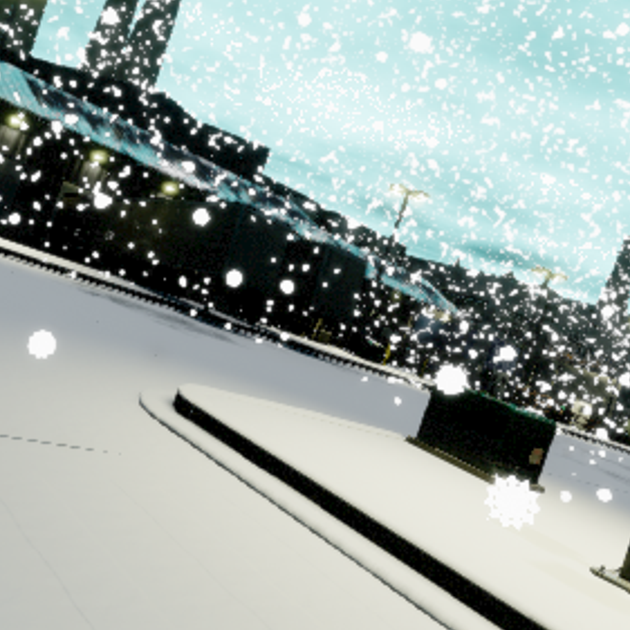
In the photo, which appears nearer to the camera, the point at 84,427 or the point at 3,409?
the point at 3,409

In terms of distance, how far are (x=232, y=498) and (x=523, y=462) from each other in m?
6.54

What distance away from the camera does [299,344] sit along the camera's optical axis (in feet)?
105

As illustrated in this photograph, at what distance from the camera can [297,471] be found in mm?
6629

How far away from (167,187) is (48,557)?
38232mm

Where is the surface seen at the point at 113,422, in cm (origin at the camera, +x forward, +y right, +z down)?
(671, -195, 101)

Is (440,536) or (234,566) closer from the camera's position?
(234,566)

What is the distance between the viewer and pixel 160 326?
723 inches

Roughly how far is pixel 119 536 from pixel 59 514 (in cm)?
38

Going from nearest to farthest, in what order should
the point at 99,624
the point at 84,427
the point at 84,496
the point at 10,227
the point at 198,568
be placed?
the point at 99,624, the point at 198,568, the point at 84,496, the point at 84,427, the point at 10,227

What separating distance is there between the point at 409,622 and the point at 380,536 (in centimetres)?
113

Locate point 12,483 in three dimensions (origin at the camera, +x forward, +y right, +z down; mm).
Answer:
(4251, -1862, 1020)

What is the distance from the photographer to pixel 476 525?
7.25 m

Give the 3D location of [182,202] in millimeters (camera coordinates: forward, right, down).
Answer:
(28473, -5491, -4623)

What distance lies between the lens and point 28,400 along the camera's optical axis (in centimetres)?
626

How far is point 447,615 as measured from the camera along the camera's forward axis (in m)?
5.00

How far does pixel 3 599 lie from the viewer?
9.91 feet

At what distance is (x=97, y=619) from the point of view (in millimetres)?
3197

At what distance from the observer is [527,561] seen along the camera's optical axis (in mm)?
6661

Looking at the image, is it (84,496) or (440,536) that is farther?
(440,536)

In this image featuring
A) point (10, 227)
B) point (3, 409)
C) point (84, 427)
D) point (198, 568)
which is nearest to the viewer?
point (198, 568)

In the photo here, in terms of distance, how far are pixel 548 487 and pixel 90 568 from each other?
34.7ft

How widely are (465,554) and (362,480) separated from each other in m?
1.57
